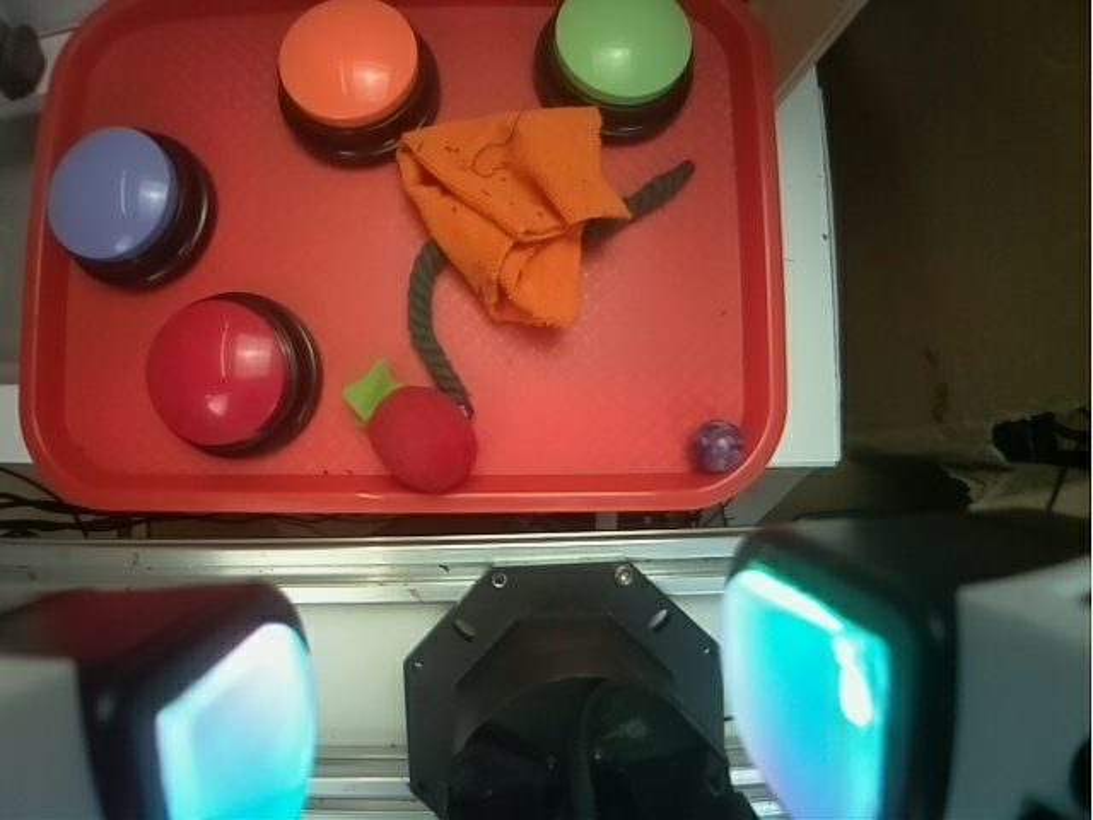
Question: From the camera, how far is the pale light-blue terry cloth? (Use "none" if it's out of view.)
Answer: none

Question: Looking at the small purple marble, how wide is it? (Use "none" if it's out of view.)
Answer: 27 millimetres

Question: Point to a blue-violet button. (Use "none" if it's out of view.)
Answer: [120, 195]

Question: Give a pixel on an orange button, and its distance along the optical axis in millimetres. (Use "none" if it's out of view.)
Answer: [350, 70], 274 millimetres

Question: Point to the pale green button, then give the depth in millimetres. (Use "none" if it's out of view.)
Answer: [619, 57], 269 millimetres

